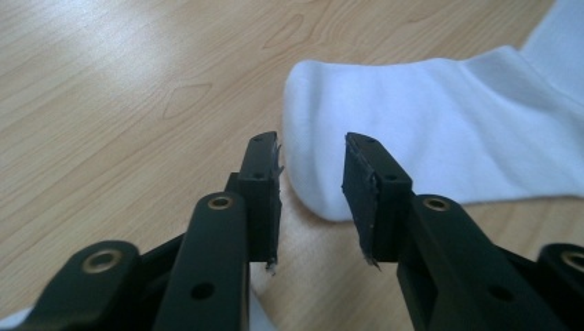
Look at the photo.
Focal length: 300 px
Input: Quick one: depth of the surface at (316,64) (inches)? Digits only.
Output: 6.3
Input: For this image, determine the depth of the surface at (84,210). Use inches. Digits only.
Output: 5.1
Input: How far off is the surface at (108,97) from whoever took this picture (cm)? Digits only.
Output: 15.5
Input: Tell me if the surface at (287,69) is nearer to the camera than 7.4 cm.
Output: No.
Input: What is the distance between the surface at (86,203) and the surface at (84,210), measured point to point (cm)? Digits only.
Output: 0.3
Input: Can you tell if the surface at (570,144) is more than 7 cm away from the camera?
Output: Yes.
